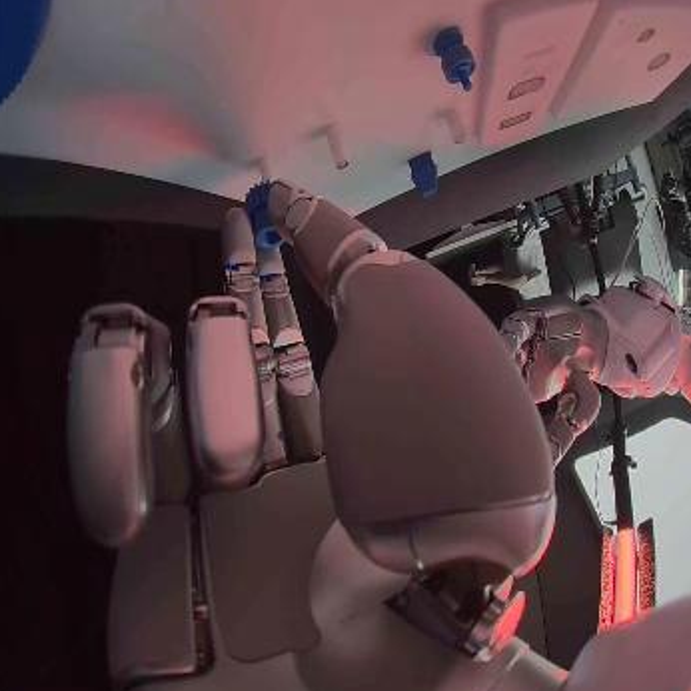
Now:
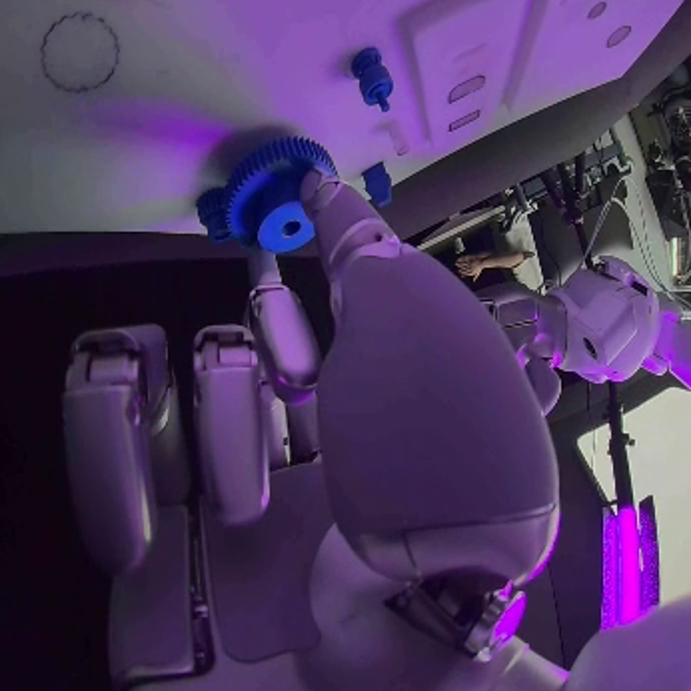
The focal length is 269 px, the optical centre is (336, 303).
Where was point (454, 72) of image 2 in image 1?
[520, 69]
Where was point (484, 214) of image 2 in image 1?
[495, 228]
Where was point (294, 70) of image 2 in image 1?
[385, 31]
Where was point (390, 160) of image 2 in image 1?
[440, 150]
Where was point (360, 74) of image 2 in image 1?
[442, 52]
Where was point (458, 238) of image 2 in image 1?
[469, 249]
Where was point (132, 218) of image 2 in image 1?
[177, 165]
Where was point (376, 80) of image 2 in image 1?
[461, 59]
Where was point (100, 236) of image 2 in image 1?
[135, 183]
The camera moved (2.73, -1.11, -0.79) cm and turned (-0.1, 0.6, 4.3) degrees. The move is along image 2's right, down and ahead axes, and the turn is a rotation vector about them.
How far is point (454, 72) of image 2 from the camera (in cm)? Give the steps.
Same point in image 1: (520, 69)
Lens distortion: too large to triangulate
Depth by eye ≈ 10.6 cm
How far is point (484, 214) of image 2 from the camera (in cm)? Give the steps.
Same point in image 1: (495, 228)
Lens distortion: too large to triangulate
Depth by eye ≈ 136.1 cm
